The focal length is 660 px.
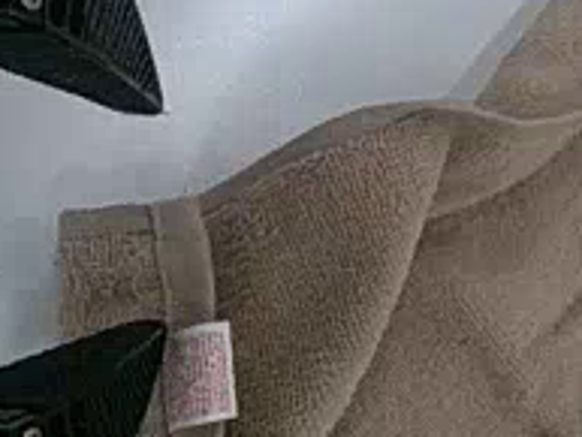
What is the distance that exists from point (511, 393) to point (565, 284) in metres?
0.051

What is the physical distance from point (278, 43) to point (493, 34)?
0.325 ft

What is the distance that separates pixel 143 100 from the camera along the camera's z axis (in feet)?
0.594

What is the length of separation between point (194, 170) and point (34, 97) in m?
0.058

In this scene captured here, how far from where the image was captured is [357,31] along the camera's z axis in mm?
273

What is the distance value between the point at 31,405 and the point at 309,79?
0.162m

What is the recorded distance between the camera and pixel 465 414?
22.4cm

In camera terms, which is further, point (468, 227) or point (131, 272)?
point (468, 227)

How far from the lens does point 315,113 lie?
0.840 feet

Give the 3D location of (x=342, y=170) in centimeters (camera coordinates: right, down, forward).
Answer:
(1.7, -1.6, 21.2)

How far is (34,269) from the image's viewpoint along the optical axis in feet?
0.719

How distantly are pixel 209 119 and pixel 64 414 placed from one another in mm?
131

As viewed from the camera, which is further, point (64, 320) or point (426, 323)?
point (426, 323)

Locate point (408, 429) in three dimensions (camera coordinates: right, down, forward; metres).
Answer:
(0.040, 0.072, 0.220)

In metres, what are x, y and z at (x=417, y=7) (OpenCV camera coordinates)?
(0.056, -0.093, 0.283)

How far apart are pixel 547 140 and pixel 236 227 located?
13.3cm

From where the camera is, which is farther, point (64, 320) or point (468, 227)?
point (468, 227)

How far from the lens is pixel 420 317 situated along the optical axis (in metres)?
0.234

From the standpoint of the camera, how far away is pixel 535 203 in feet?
0.849

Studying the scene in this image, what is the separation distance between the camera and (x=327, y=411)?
0.208 metres

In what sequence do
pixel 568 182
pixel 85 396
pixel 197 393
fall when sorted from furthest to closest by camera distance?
pixel 568 182 → pixel 197 393 → pixel 85 396

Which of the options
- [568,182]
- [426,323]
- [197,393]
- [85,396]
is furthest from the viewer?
[568,182]

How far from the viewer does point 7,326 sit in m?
0.213
